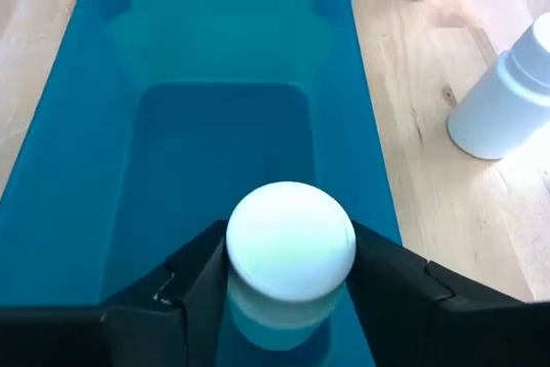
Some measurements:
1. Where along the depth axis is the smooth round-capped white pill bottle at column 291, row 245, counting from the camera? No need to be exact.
That's 9 centimetres.
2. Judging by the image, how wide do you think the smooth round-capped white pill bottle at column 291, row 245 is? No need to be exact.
About 3 centimetres.
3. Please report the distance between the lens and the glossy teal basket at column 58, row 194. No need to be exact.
The depth is 13 centimetres.
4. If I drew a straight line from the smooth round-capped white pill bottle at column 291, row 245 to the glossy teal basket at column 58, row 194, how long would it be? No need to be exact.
Around 10 centimetres.
